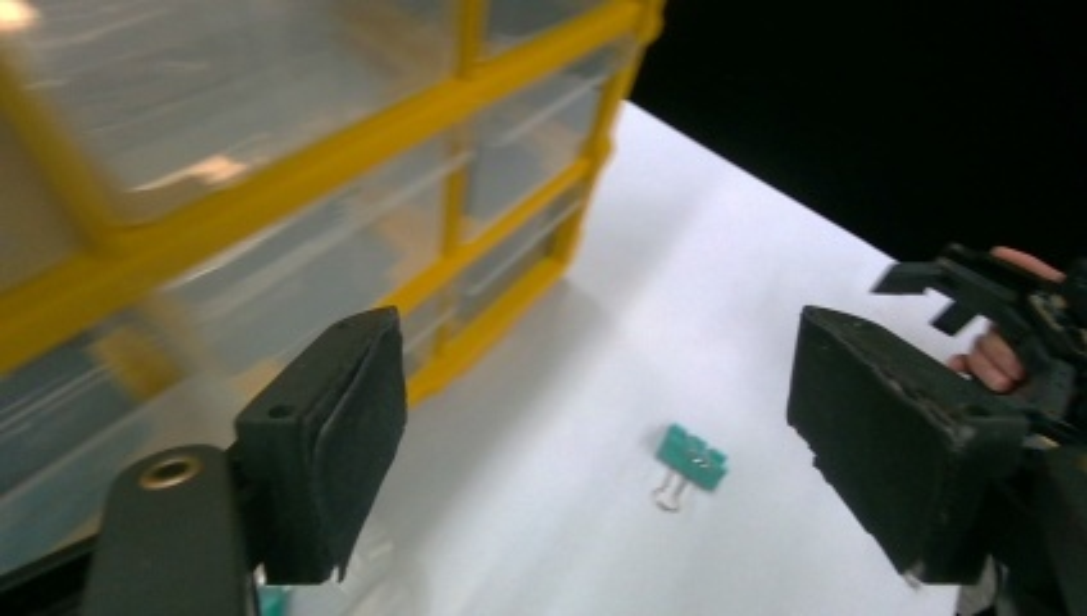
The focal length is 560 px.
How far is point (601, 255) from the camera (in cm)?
46.1
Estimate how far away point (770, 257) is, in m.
0.499
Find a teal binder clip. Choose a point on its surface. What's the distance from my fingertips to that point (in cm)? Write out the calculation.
Where the fingertips would meet: pixel (591, 345), depth ≈ 11.4 cm
Teal binder clip: pixel (693, 458), depth ≈ 35.4 cm
Ahead = object depth - fingertip depth = 35.4 - 11.4 = 24.0 cm
Right of the fingertips ≈ 8.6 cm
Down from the fingertips ≈ 8.8 cm
Straight-line distance = sqrt(ahead^2 + right^2 + down^2) = sqrt(24.0^2 + 8.6^2 + 8.8^2) = 27.0 cm
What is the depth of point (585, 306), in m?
0.425
